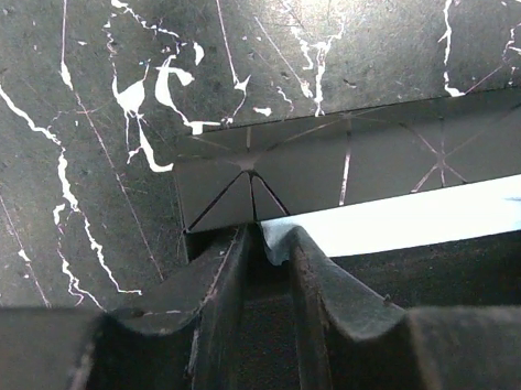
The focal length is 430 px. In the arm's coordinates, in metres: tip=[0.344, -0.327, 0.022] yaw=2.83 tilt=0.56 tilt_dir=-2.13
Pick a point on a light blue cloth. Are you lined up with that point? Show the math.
Light blue cloth: at (513, 203)
Where the gripper would land: (266, 230)
Gap right in the image ≈ 0.086 m
Gap up in the image ≈ 0.009 m
Image right, in the arm's axes = (cos(yaw), sin(yaw)) = (cos(2.83), sin(2.83)) = (-0.952, 0.307)
Image up, in the arm's axes = (-sin(yaw), cos(yaw)) = (-0.307, -0.952)
Move = gap right × image right + gap up × image up = 0.086 × (-0.952, 0.307) + 0.009 × (-0.307, -0.952) = (-0.085, 0.018) m
New position = tip + move = (0.344, -0.327) + (-0.085, 0.018) = (0.259, -0.309) m
Distance to move = √((-0.085)² + 0.018²) = 0.087 m
Lined up (within 0.02 m)? 0.087 ≥ 0.02, so no
